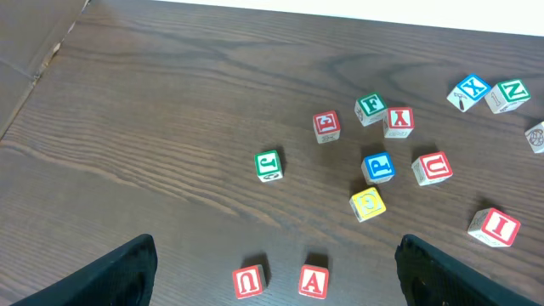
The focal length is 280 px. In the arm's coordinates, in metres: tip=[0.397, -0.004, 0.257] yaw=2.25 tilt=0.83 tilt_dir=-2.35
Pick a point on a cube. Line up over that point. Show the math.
Cube: at (473, 88)
Going straight down, the gripper lands at: (299, 257)
Offset right in the image ≈ 0.227 m
Offset up in the image ≈ 0.201 m
Image right, in the arm's axes = (cos(yaw), sin(yaw)) = (cos(2.25), sin(2.25)) = (-0.628, 0.778)
Image up, in the arm's axes = (-sin(yaw), cos(yaw)) = (-0.778, -0.628)
Move = offset right · image right + offset up · image up = 0.227 · (-0.628, 0.778) + 0.201 · (-0.778, -0.628) = (-0.299, 0.050) m
Goal = tip + move = (0.397, -0.004) + (-0.299, 0.050) = (0.098, 0.046) m
Distance to move = √((-0.299)² + 0.050²) = 0.303 m
Lined up before moving (within 0.02 m)? 0.303 ≥ 0.02, so no
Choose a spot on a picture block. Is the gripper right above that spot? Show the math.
Picture block: at (325, 120)
Going straight down, the gripper lands at: (299, 257)
Offset right in the image ≈ 0.039 m
Offset up in the image ≈ 0.170 m
Image right, in the arm's axes = (cos(yaw), sin(yaw)) = (cos(2.25), sin(2.25)) = (-0.628, 0.778)
Image up, in the arm's axes = (-sin(yaw), cos(yaw)) = (-0.778, -0.628)
Move = offset right · image right + offset up · image up = 0.039 · (-0.628, 0.778) + 0.170 · (-0.778, -0.628) = (-0.157, -0.076) m
Goal = tip + move = (0.397, -0.004) + (-0.157, -0.076) = (0.240, -0.080) m
Distance to move = √((-0.157)² + (-0.076)²) = 0.174 m
Lined up (within 0.02 m)? 0.174 ≥ 0.02, so no
